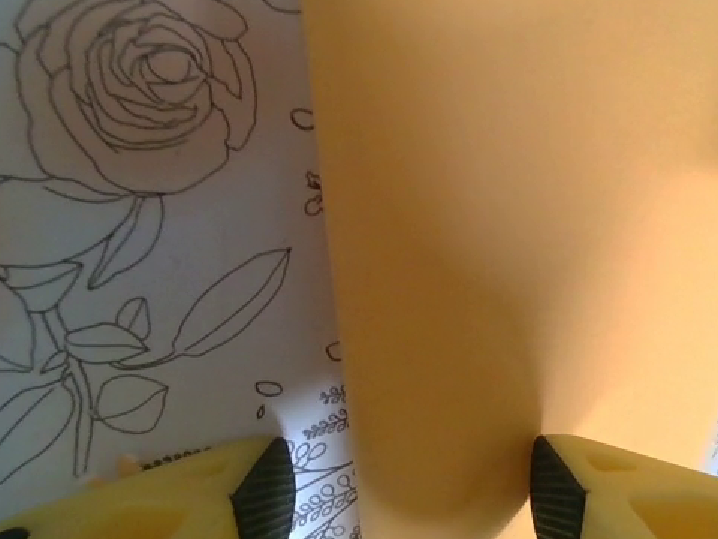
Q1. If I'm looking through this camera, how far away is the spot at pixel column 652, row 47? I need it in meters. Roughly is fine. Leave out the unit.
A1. 0.10

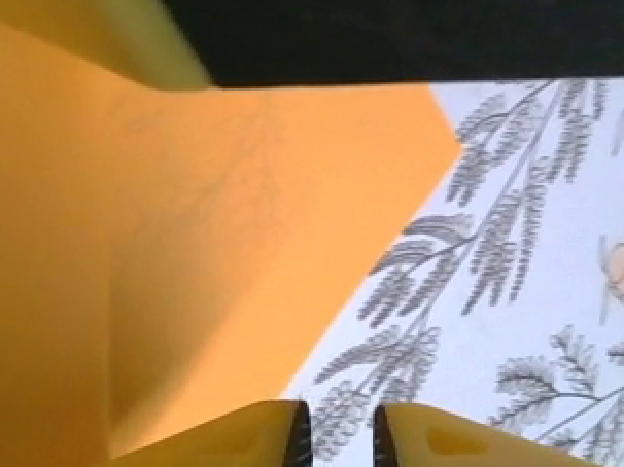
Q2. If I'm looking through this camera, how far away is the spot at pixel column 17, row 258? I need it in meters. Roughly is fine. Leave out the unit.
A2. 0.09

